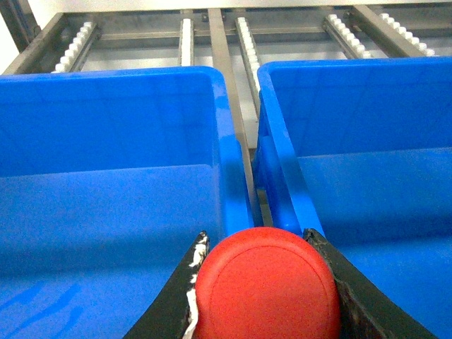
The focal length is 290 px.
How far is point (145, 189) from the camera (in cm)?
40.7
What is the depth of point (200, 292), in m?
0.065
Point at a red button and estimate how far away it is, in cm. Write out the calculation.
Position in the image: (265, 288)
Edge pixels: (197, 283), (334, 283)
Apparent size = 334 - 197 = 137 px
Actual size: about 3.3 cm
Distance from the camera = focal length * actual size / apparent size = 290 * 3.3 / 137 = 7.0 cm
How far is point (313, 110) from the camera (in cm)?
37.8
